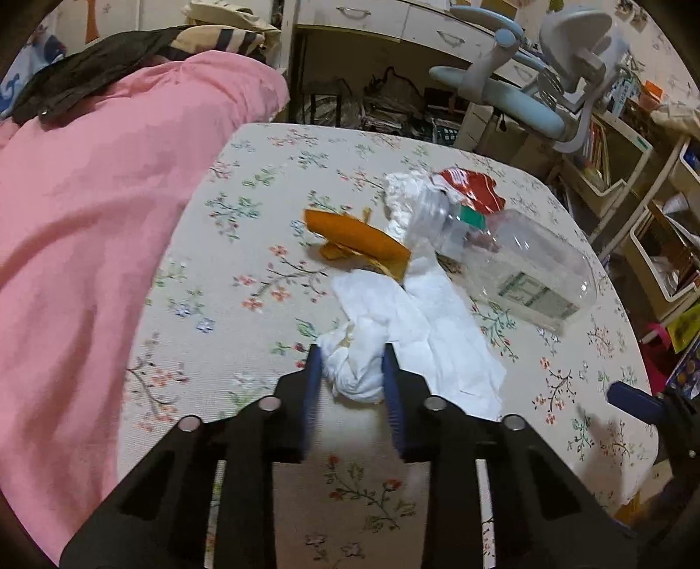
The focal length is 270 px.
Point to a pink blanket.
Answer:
[110, 210]

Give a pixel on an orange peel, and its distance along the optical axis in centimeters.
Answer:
(355, 239), 15.7 centimeters

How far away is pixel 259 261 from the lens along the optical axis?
0.550 feet

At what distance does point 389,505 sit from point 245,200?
22.7 centimetres

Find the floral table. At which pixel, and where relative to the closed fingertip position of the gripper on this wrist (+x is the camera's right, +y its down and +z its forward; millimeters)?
(245,263), offset (-66, -49, 34)

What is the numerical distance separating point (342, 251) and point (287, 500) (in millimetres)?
148

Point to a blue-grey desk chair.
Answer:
(560, 79)

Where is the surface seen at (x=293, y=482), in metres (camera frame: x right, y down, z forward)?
(-0.025, 0.090, 0.097)

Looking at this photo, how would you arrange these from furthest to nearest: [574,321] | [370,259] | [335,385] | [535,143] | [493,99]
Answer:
[535,143], [493,99], [574,321], [370,259], [335,385]

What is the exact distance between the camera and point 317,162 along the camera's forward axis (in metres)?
0.25

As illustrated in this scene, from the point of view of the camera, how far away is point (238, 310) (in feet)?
0.47

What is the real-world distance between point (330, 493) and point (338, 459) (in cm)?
1.8

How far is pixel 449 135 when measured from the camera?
1.23 metres

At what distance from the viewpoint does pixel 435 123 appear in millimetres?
1220

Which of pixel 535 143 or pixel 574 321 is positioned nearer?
pixel 574 321

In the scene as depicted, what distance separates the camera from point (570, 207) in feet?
2.28

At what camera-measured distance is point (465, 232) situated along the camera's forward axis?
0.16 meters

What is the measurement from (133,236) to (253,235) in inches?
3.67

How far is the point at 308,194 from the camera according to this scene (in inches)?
8.54

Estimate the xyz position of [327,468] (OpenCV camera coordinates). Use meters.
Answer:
(-0.010, 0.085, 0.104)

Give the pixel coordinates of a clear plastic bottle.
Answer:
(521,258)

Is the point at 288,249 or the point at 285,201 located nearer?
the point at 288,249

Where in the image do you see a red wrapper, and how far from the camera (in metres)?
[470, 186], 0.244 metres
